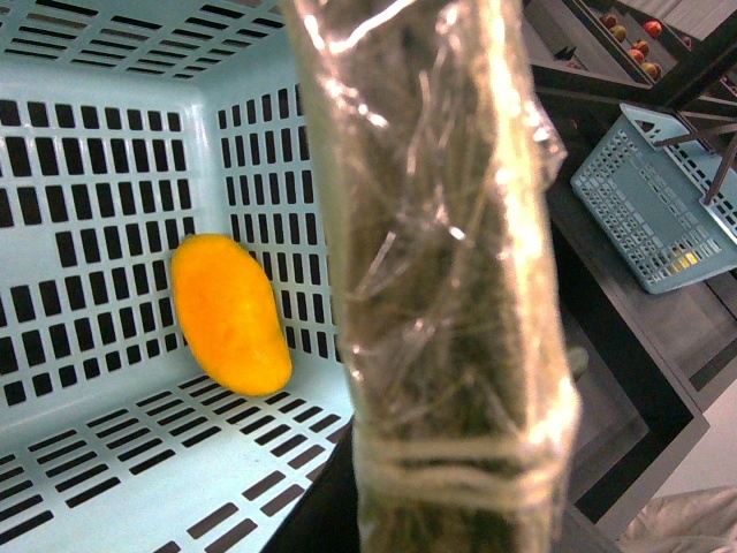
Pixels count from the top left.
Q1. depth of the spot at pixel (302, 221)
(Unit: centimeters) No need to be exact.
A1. 30cm.

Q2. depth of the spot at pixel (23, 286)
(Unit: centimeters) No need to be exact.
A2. 28cm.

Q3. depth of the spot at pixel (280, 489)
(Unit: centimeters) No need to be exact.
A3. 24cm.

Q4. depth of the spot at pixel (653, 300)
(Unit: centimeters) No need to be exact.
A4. 92cm.

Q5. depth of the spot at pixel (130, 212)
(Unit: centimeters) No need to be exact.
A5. 30cm.

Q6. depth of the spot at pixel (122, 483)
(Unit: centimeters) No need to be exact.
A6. 23cm.

